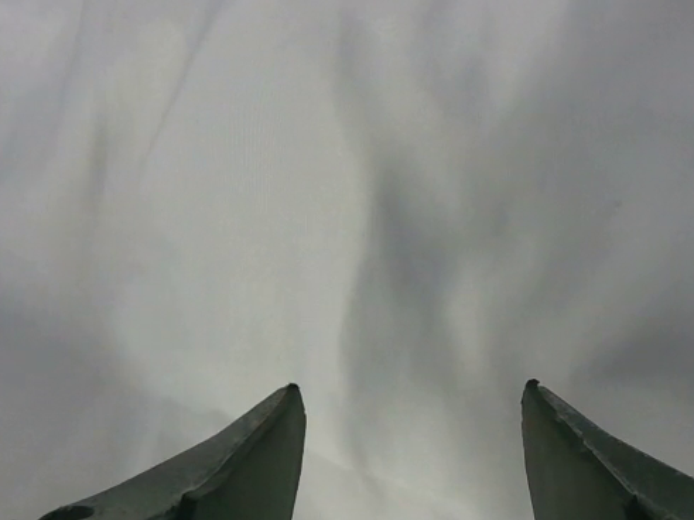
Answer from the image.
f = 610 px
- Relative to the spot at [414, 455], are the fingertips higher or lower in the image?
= Higher.
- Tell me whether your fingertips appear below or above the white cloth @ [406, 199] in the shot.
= Below.
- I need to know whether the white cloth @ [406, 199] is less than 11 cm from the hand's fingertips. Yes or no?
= Yes.
